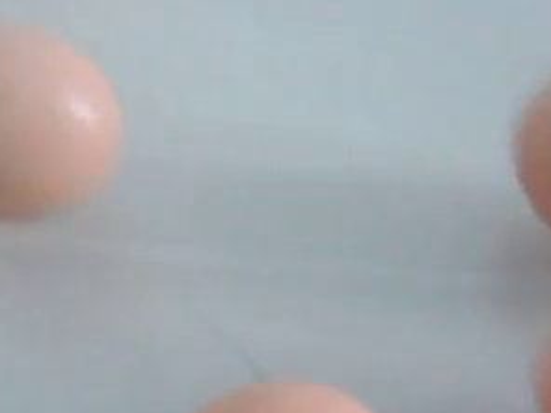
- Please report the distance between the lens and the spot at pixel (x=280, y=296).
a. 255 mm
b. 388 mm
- a
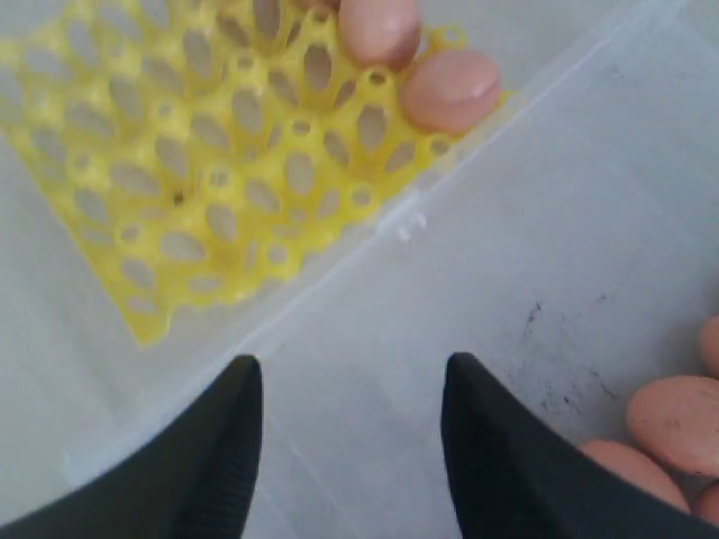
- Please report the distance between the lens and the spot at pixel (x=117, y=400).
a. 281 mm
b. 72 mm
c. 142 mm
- a
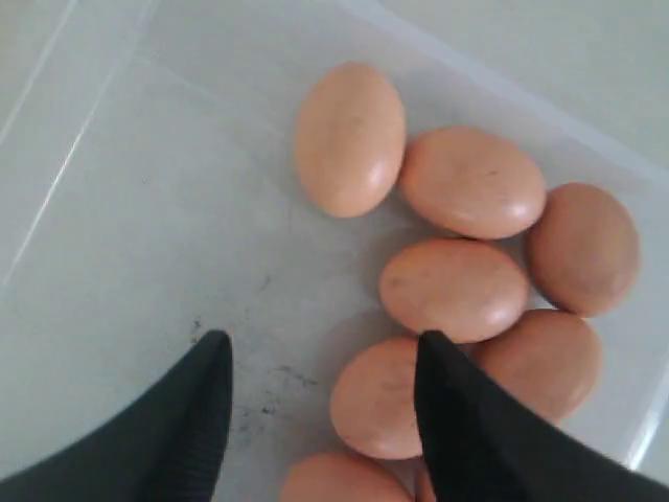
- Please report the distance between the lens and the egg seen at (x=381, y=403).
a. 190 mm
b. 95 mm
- a
